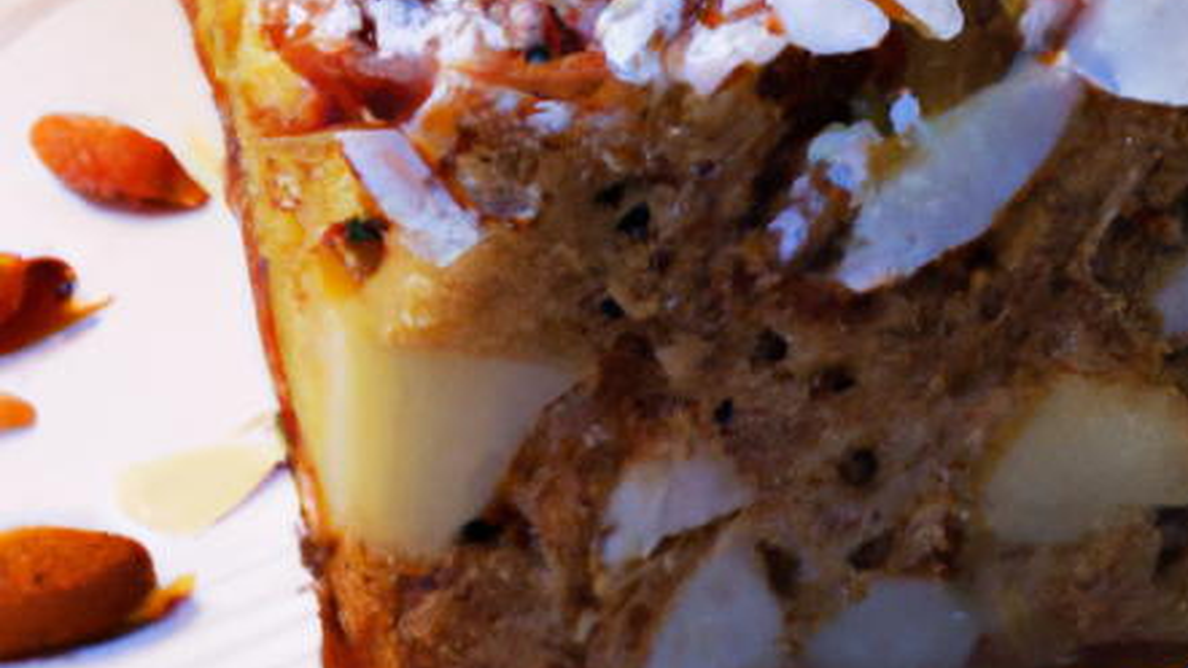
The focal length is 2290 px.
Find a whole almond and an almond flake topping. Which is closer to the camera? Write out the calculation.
Whole almond: at (114, 165), depth ≈ 26.6 cm
Almond flake topping: at (957, 173), depth ≈ 17.9 cm
Comparison: 17.9 < 26.6
Closer: almond flake topping
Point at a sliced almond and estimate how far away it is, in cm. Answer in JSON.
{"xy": [1143, 20], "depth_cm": 17.6}
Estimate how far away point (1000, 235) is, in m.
0.185
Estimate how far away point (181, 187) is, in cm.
26.7
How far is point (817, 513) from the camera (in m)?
0.195
